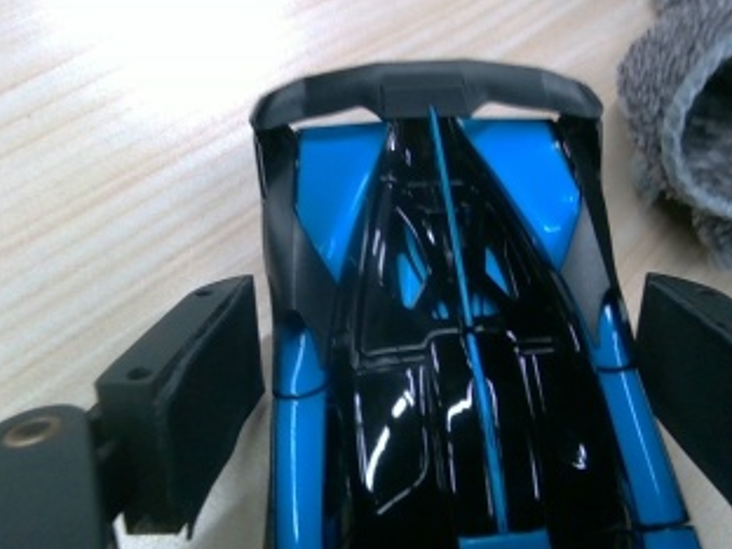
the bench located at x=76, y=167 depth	134 millimeters
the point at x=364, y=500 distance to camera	65 millimeters
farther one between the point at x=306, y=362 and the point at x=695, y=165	The point at x=695, y=165
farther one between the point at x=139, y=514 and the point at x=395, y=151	The point at x=395, y=151
